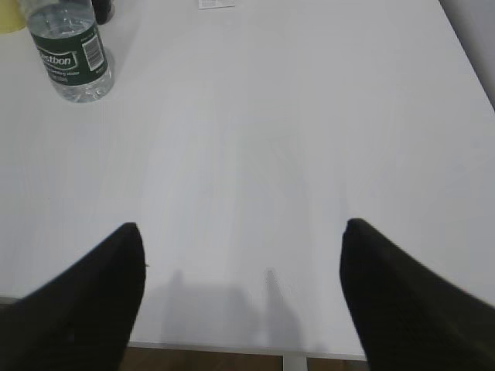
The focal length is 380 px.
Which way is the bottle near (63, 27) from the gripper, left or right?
left
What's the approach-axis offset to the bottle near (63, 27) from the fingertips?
0.255 meters
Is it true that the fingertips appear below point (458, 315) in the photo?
no
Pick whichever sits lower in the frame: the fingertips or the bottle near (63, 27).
the fingertips
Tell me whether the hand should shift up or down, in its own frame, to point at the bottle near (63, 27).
up
